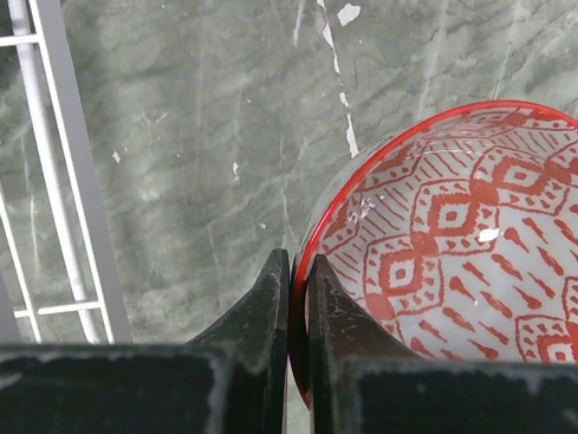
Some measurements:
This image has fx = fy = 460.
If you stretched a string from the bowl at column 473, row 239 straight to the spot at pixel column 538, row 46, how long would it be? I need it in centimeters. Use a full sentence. Between the bowl at column 473, row 239 and the spot at pixel column 538, row 46, the distance is 8.0 centimeters.
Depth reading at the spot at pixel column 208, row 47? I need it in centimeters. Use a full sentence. The distance from the camera to the spot at pixel column 208, row 47 is 17.3 centimeters.
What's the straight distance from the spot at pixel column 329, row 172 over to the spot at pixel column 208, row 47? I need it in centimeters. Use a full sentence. In the real scene, the spot at pixel column 329, row 172 and the spot at pixel column 208, row 47 are separated by 6.6 centimeters, point to point.
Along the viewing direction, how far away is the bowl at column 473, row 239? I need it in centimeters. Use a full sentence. The photo places the bowl at column 473, row 239 at a depth of 17.0 centimeters.
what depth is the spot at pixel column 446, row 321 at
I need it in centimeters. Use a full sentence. Judging by eye, the spot at pixel column 446, row 321 is 17.0 centimeters from the camera.
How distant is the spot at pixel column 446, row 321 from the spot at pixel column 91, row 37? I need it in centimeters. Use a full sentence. Between the spot at pixel column 91, row 37 and the spot at pixel column 446, row 321, the distance is 16.8 centimeters.
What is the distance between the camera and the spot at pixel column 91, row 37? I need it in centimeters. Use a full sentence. The range from the camera to the spot at pixel column 91, row 37 is 17.2 centimeters.
